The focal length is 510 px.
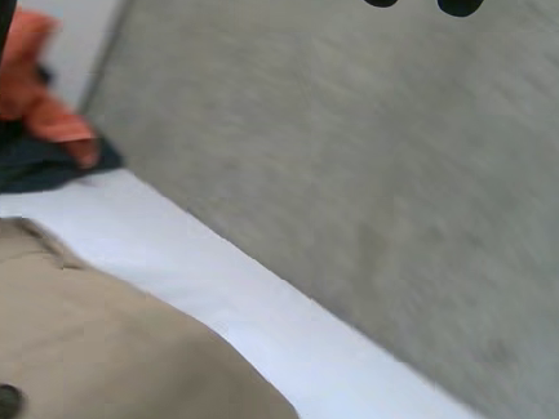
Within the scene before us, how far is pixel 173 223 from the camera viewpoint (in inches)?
27.86

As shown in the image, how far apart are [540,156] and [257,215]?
0.360 metres

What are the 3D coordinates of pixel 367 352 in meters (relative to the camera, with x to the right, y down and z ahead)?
(0.099, 0.163, 0.609)

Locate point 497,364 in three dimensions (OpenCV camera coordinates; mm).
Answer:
(233, 166, 587)

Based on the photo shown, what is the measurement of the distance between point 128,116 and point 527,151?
624 millimetres

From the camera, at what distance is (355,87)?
0.676 m

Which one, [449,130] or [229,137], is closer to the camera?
[449,130]

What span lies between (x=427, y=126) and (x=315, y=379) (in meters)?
0.331

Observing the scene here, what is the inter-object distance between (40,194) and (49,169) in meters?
0.052

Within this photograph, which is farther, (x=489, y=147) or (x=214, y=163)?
(x=214, y=163)

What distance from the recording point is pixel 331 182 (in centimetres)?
68.8

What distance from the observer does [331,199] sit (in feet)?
2.255

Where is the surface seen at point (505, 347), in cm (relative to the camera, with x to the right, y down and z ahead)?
(24.1, 14.7, 58.4)

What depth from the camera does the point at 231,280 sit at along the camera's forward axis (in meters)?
0.614

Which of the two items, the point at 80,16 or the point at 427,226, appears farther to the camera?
the point at 80,16

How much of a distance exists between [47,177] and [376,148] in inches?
16.28

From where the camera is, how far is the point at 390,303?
2.119ft

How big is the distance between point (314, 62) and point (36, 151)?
386 mm

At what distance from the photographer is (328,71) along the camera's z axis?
27.39 inches

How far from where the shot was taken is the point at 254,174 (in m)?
0.746

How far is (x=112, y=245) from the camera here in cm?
53.5
